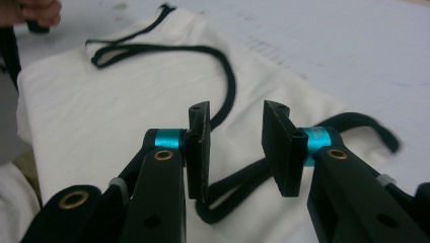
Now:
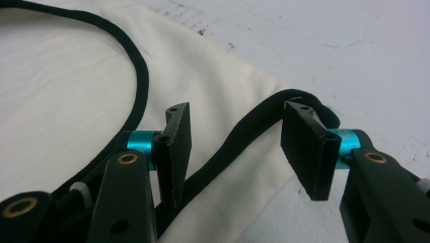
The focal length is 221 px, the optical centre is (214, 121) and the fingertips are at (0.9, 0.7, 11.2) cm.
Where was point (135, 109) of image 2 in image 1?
[215, 118]
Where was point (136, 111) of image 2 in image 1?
[215, 120]
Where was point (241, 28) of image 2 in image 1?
[313, 64]
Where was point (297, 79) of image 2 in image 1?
[363, 108]
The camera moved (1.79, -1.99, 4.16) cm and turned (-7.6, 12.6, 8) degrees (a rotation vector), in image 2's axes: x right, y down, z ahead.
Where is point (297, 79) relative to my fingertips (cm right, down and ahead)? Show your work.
Same point in image 1: (363, 108)
Lens distortion: small
With the camera's turn undone = (363, 108) rotated by (7.6, -12.6, -8) degrees = (298, 66)
Shift in y = 66 - 79 = -13 px
Pixels from centre = 66 - 121 = -55 px
Depth = (focal length * move down - pixels from centre * move ahead) / shift = (221 * (-1.99) - (-55) * 4.16) / (-13) = (-439.79 - (-228.8)) / (-13) = -210.99 / (-13) = 16.2 cm
Right of the camera = (x - centre x) * depth / focal length = (297 - 214) * 16.2 / 221 = 6.1 cm
Down from the camera = (y - centre y) * depth / focal length = (79 - 121) * 16.2 / 221 = -3.1 cm
From the fingertips = (right, down, depth) - fingertips = (6.1, -3.1, 16.2) - (0.9, 0.7, 11.2) = (5.2, -3.8, 5.0) cm
Would the fingertips close on that exact spot? no
